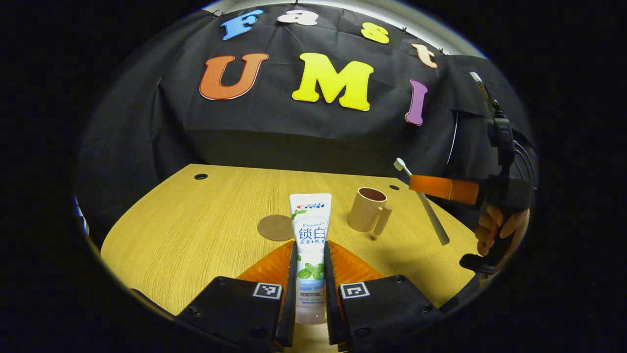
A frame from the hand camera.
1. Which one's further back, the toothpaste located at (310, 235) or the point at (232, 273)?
The point at (232, 273) is the more distant one.
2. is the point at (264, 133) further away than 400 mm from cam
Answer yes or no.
Yes.
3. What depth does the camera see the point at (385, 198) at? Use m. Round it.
About 0.31 m from the camera.
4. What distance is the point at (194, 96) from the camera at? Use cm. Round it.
Close to 42 cm.
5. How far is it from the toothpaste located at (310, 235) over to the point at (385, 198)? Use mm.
~239 mm
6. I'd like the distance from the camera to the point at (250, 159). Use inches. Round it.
24 in or so.
